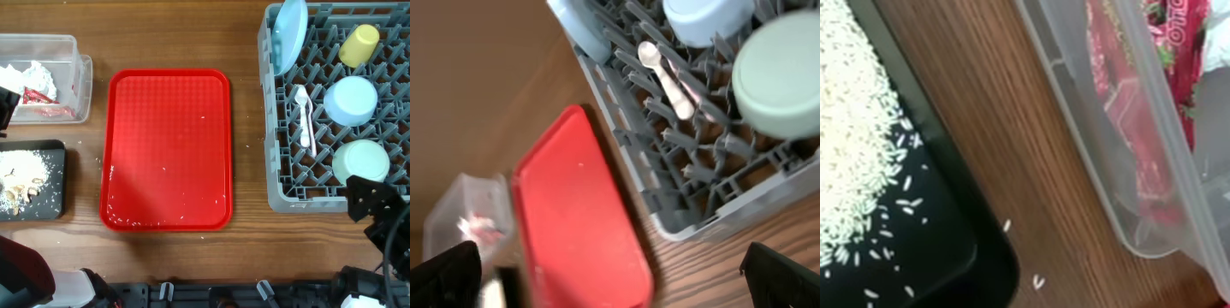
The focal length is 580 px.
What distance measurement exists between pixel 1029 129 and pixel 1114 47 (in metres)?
0.057

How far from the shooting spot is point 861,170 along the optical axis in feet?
0.848

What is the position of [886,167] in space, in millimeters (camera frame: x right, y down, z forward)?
(-63, 6, 262)

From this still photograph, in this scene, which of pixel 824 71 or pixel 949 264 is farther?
pixel 949 264

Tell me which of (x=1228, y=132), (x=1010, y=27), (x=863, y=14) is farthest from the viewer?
(x=1228, y=132)

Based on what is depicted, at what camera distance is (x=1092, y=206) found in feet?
0.982

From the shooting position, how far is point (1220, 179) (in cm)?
31.3

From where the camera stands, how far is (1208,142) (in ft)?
1.014

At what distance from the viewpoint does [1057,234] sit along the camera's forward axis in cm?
29.6

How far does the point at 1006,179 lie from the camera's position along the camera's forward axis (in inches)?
11.14

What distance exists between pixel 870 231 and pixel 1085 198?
109 millimetres

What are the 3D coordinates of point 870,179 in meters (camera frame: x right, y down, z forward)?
(-0.070, 0.012, 0.260)

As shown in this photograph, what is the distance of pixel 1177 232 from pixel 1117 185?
0.064m

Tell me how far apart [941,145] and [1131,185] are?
0.314ft

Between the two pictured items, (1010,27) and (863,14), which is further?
(1010,27)

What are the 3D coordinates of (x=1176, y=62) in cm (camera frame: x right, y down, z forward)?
(6.9, -4.1, 26.3)

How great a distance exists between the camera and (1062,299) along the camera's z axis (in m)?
0.304

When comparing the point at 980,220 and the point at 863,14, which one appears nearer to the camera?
the point at 863,14

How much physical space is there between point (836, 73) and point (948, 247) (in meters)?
0.096

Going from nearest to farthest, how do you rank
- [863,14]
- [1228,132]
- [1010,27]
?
[863,14], [1010,27], [1228,132]

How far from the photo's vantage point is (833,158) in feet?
0.832

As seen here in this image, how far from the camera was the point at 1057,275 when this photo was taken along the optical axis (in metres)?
0.300

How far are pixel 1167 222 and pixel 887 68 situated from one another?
14.0cm
